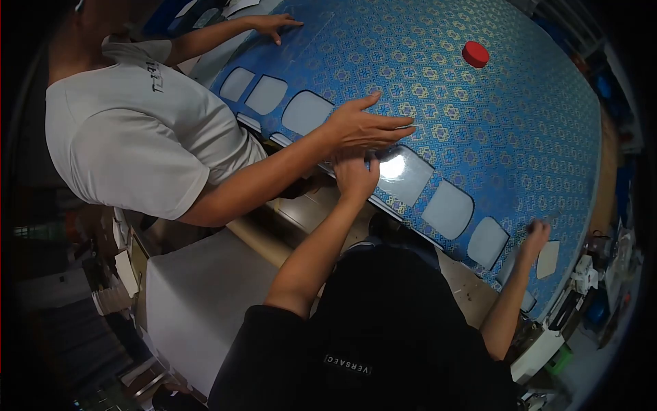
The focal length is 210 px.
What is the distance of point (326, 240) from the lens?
0.407 metres

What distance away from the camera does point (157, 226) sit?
4.594ft

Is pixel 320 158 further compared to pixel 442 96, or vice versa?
pixel 442 96

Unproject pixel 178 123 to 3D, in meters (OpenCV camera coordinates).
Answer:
(-0.276, -0.145, 0.293)

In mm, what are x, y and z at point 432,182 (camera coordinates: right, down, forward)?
(259, -51, 478)

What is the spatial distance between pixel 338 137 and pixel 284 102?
11.19 inches

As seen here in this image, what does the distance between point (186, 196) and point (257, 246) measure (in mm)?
1231

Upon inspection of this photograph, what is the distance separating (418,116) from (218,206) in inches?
19.54

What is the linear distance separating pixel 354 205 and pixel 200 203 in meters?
0.312

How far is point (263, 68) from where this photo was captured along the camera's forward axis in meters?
0.561

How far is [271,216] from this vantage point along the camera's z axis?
152.1 cm

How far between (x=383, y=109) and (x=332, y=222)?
31.5cm

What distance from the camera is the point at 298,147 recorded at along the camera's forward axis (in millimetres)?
355

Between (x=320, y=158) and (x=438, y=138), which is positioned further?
(x=438, y=138)

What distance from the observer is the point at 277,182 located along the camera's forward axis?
14.23 inches

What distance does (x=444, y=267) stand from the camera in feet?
4.268

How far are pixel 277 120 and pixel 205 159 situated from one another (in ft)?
0.789

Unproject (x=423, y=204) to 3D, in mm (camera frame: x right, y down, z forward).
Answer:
(233, 4, 482)

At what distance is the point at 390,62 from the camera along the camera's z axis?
0.476 meters

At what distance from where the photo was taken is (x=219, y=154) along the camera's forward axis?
0.441 meters
